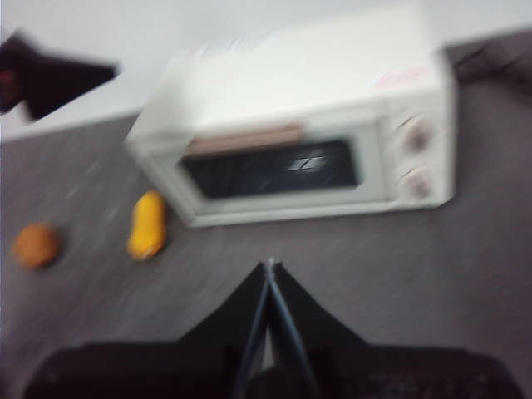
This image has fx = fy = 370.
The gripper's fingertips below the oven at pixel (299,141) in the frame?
yes

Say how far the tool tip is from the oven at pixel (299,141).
27.3 cm

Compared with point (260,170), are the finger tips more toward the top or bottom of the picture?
bottom

